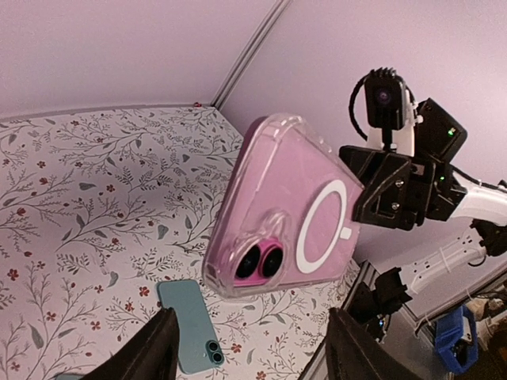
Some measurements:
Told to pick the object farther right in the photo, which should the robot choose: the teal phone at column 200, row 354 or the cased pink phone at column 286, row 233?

The cased pink phone

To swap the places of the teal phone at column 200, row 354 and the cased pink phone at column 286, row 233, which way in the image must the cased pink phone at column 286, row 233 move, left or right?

Left

